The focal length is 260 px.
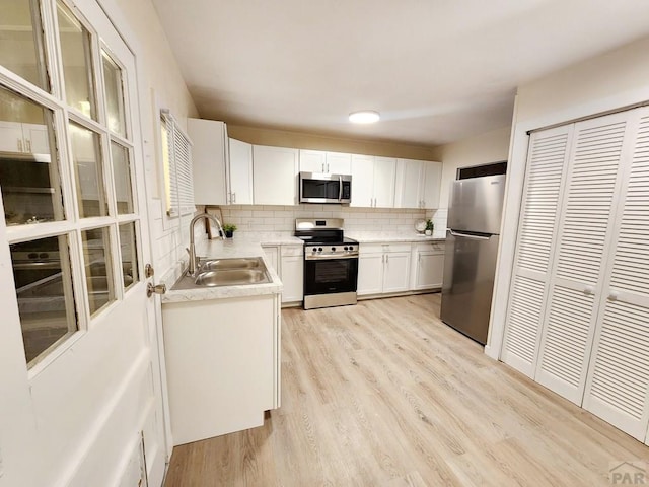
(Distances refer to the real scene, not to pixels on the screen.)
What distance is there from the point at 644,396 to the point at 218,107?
3946mm

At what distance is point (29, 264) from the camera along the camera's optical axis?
53cm

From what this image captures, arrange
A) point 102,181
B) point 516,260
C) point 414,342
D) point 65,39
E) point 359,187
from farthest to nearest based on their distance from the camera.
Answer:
point 359,187, point 414,342, point 516,260, point 102,181, point 65,39

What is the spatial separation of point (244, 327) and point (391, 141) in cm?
351

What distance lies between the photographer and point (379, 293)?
378 centimetres

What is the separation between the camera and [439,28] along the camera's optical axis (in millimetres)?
1444

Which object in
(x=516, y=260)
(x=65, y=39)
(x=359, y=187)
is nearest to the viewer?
(x=65, y=39)

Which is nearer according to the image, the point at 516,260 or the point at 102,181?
the point at 102,181

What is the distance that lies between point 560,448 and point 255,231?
134 inches

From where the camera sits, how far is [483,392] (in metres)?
1.92

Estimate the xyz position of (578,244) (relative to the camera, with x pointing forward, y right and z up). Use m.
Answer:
(1.78, 1.75, 0.00)

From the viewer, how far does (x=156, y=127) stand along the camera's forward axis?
135cm

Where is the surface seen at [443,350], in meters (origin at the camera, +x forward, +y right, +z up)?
(2.46, 1.14, -1.02)

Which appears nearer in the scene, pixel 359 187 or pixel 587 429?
pixel 587 429

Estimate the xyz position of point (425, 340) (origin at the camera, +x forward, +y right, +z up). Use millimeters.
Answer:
(2645, 1032, -991)

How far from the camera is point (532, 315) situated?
2062 mm

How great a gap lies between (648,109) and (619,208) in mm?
560

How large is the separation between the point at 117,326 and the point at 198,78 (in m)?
2.05

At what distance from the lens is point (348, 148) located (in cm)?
386

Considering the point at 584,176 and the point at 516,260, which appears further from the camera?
the point at 516,260

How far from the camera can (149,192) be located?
116cm

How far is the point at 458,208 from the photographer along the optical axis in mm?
2713

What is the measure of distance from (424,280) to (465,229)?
1.52 metres
